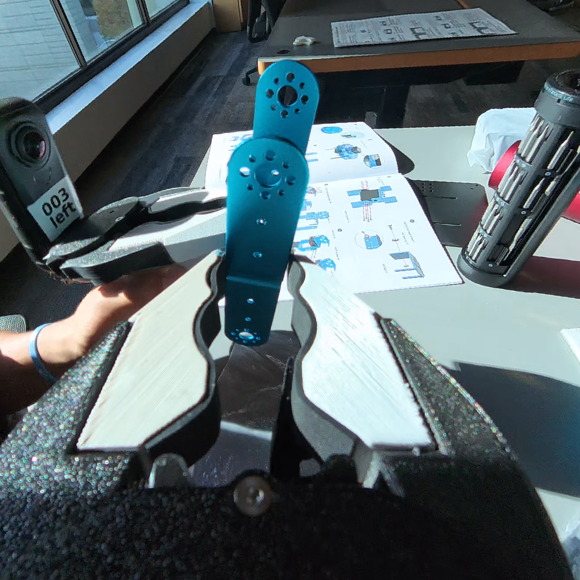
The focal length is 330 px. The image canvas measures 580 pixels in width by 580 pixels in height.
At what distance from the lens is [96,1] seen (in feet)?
7.711

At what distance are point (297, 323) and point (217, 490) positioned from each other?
0.061 metres

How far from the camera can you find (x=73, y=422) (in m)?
0.063

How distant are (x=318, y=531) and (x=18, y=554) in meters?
0.044

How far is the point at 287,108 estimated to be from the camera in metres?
0.101

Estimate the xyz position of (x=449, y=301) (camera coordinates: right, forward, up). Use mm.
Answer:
(158, 351, -12)

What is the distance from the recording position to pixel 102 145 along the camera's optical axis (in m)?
2.089

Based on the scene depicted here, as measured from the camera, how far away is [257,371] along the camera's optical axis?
30.5 cm

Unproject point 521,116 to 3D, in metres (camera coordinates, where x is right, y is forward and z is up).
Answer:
(0.303, 0.468, 0.231)

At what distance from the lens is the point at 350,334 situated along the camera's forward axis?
0.298 feet

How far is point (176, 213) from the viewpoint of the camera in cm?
20.7

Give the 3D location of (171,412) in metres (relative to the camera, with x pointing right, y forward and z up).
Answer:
(-0.025, 0.067, -0.025)

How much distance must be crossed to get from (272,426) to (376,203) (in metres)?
0.313

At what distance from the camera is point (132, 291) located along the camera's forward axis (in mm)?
217

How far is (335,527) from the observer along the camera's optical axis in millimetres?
49

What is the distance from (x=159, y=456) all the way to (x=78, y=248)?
0.571 feet
